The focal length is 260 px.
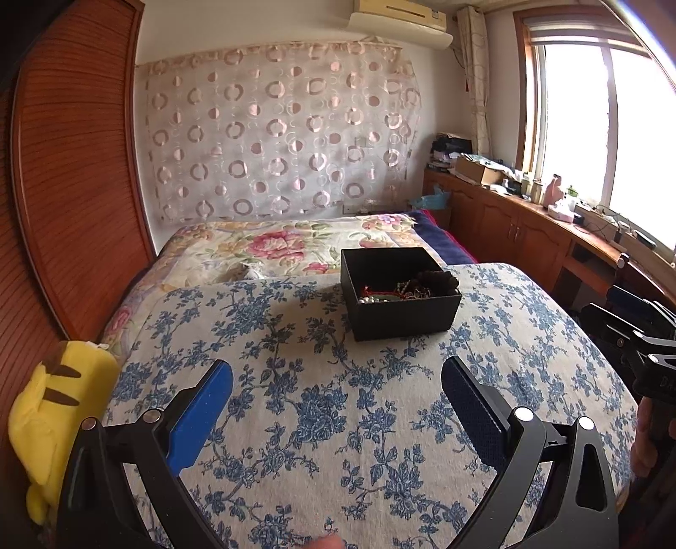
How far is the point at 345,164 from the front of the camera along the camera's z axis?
1.962 meters

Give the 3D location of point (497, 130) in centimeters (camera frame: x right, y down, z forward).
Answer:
(132.1, -129.8, 155.5)

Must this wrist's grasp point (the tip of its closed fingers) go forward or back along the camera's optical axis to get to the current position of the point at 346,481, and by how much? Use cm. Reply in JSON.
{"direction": "forward", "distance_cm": 3.5}

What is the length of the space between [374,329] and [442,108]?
2419 mm

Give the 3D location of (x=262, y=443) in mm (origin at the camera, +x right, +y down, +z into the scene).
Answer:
(-66, 136, 191)

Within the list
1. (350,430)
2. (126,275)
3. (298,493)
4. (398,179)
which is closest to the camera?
(298,493)

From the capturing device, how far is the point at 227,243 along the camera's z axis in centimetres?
118.8

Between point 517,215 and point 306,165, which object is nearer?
point 517,215

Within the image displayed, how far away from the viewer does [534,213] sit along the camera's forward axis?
1.104 metres

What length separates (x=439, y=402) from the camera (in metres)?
0.226

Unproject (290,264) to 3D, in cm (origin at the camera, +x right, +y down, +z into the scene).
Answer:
(-19.0, -9.4, 102.7)

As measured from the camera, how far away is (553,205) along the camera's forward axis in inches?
42.91

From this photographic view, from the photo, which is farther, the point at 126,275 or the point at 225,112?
the point at 225,112

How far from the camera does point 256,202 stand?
77.61 inches

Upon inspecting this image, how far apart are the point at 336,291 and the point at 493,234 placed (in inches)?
60.58

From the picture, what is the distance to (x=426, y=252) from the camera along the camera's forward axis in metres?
0.367

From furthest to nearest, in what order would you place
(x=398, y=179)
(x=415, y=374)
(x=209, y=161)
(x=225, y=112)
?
(x=398, y=179) → (x=209, y=161) → (x=225, y=112) → (x=415, y=374)

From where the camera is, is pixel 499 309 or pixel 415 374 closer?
pixel 415 374

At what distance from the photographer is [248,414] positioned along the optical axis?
0.214 meters

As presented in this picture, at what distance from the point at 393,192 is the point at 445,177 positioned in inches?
18.82

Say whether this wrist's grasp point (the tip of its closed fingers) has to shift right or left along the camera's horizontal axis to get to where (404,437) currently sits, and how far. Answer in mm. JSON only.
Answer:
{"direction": "right", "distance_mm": 59}

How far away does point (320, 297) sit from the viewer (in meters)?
0.368

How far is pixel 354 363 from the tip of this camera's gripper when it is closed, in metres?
0.150

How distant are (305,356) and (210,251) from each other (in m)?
1.031

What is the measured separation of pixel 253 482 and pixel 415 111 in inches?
95.74

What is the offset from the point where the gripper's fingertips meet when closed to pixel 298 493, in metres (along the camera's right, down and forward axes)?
(-0.030, 0.126, 0.025)

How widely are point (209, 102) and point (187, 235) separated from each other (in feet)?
3.869
